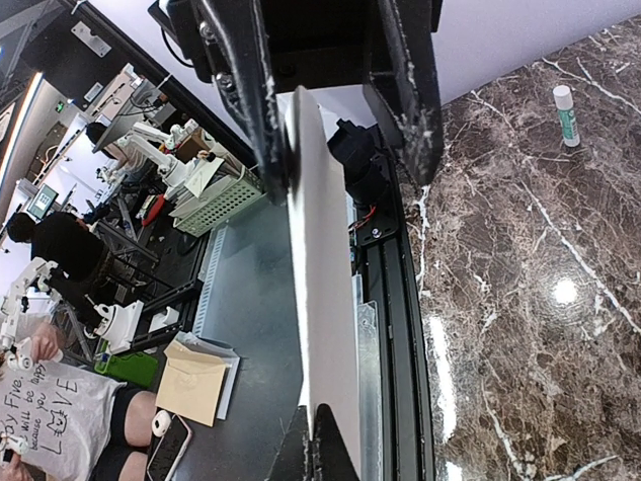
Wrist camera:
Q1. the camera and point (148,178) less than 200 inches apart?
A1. yep

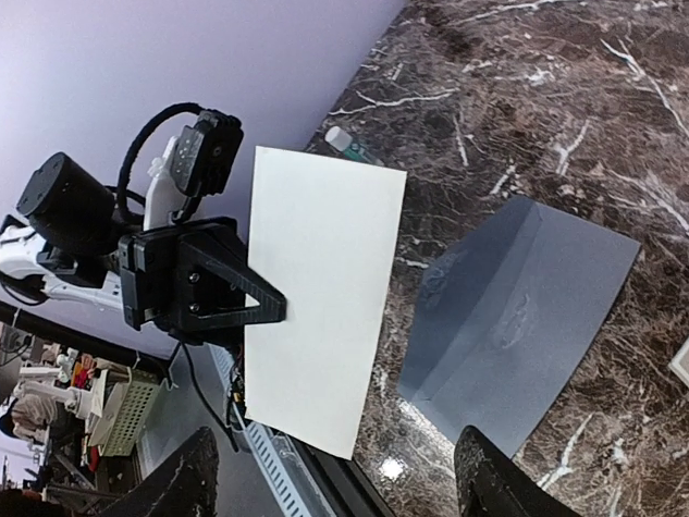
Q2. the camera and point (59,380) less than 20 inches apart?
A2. nope

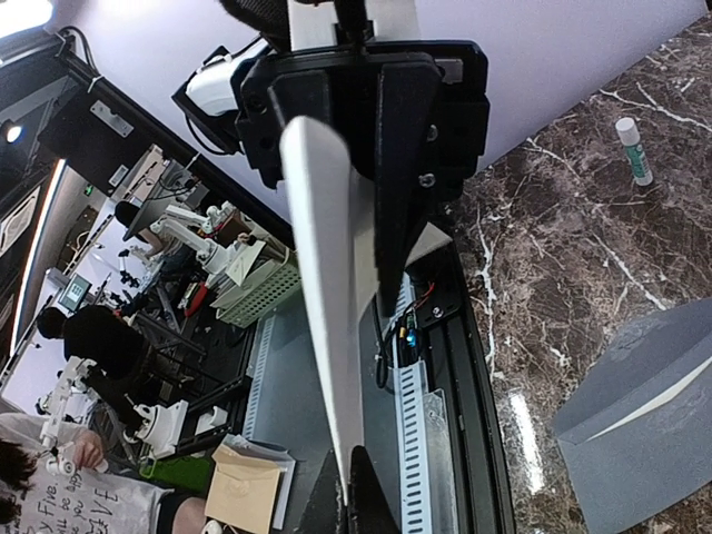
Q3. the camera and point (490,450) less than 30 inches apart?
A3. yep

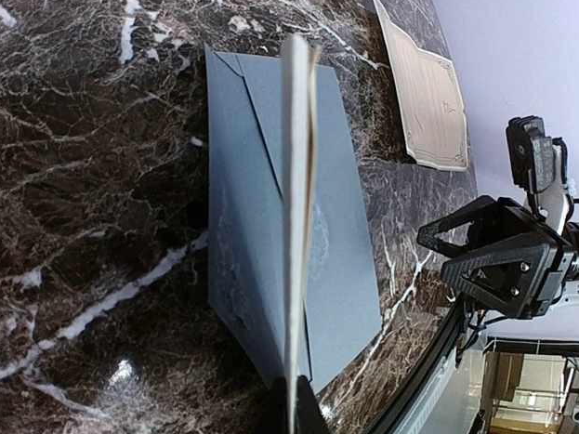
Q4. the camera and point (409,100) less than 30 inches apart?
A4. yep

